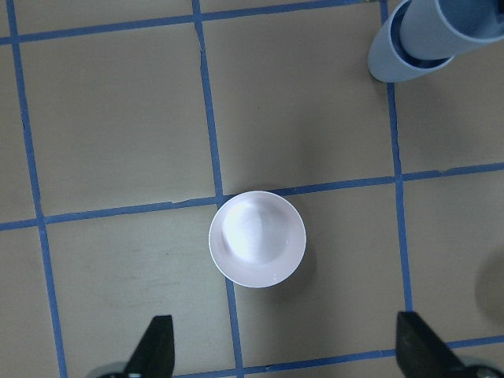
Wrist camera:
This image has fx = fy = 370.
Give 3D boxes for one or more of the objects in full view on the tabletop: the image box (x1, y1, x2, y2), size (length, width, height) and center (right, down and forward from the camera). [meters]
white plate: [209, 191, 306, 287], [0.119, 0.116, 0.039], [0.006, 0.063, 0.473] m

